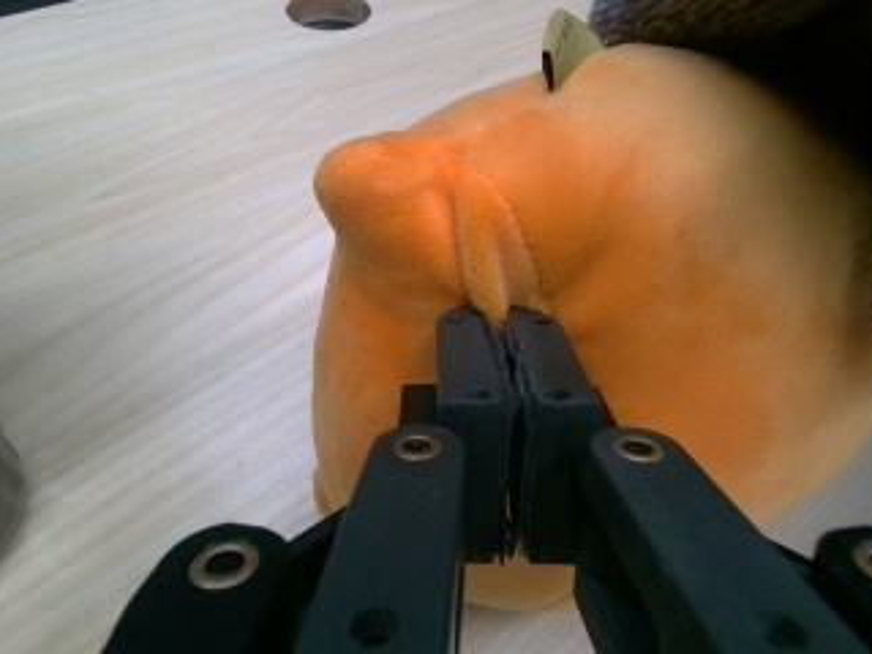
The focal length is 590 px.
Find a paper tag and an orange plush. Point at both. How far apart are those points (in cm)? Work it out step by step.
Paper tag: at (570, 42), depth ~ 11.7 cm
Orange plush: at (633, 203), depth ~ 11.3 cm
Offset across the image ~ 3.5 cm
Depth offset = 11.7 - 11.3 = 0.4 cm
Straight-line distance = sqrt(offset across the image**2 + depth offset**2) = sqrt(3.5**2 + 0.4**2) = 3.5 cm
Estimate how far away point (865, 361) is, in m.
0.11
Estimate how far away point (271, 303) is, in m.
0.21
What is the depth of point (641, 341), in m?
0.10
